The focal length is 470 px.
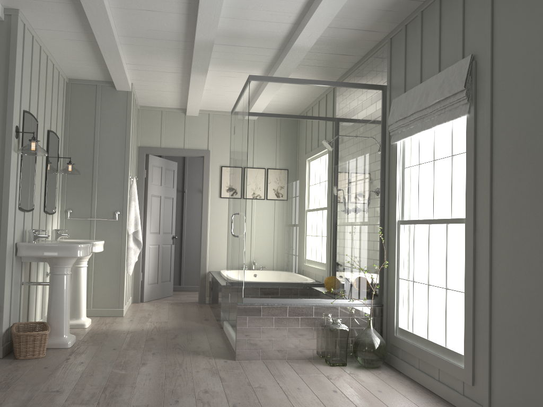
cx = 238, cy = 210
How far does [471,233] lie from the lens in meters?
2.82

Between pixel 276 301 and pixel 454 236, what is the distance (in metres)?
1.50

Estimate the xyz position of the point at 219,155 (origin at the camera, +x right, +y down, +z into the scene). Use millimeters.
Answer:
(-273, -808, 6783)

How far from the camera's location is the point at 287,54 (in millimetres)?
4315

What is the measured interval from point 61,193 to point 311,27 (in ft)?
11.1

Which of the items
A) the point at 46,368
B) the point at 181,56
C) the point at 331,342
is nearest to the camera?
the point at 46,368

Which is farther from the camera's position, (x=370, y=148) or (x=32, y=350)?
(x=370, y=148)

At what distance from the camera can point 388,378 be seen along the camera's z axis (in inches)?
136

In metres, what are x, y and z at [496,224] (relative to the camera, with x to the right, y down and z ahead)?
(1.44, 0.08, 2.63)

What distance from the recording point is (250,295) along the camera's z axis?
3868 mm

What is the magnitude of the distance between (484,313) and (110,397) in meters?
2.28

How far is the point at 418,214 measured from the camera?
355 cm

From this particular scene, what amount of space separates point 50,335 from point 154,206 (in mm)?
3022

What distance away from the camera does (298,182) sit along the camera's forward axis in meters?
3.96

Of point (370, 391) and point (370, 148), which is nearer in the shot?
point (370, 391)

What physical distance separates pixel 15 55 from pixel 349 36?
2.80 metres

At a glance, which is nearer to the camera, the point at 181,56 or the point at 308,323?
the point at 308,323

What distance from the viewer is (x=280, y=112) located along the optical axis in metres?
3.96

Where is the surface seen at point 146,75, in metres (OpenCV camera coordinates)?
(-1.05, -1.54, 5.32)

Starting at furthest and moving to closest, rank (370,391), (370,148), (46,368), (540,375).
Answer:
(370,148)
(46,368)
(370,391)
(540,375)

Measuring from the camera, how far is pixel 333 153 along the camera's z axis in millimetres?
4011

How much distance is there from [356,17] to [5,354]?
388 cm

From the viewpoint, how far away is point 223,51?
178 inches
